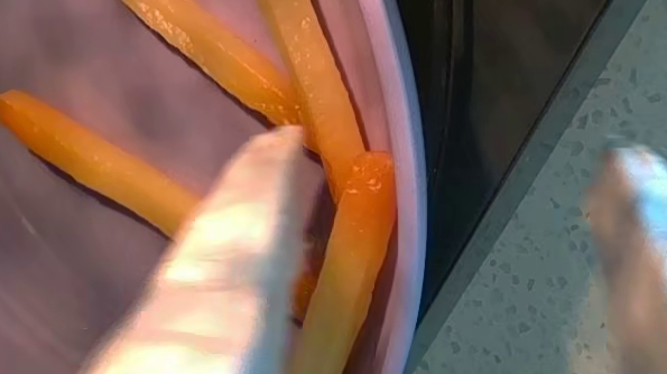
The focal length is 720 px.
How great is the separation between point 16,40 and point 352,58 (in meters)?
0.10

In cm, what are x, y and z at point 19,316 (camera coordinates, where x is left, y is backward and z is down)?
(8.8, -20.7, 3.6)

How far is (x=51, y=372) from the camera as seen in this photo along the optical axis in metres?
0.20

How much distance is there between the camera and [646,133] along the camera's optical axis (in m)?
0.17

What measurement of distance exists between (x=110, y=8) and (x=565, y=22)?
0.10m

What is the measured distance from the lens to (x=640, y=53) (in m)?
0.16

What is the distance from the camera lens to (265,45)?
146 millimetres

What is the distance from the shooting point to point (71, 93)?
17.9cm

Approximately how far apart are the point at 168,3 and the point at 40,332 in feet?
0.35

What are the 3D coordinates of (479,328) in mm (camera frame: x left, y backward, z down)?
(-44, -216, 43)

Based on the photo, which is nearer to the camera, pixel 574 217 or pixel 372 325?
pixel 372 325

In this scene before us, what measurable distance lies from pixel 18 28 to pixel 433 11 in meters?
0.11

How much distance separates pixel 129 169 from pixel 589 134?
0.11 meters

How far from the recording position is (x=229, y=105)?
15.7 centimetres

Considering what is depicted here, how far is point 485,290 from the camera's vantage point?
0.21 meters

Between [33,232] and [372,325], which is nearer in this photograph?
[372,325]

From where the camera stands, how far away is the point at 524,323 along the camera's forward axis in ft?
0.68

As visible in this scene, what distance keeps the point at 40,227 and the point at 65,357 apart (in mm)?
36

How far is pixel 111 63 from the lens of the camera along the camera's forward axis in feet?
0.56

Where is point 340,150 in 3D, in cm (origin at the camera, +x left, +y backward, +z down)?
(-0.1, -12.9, -0.6)
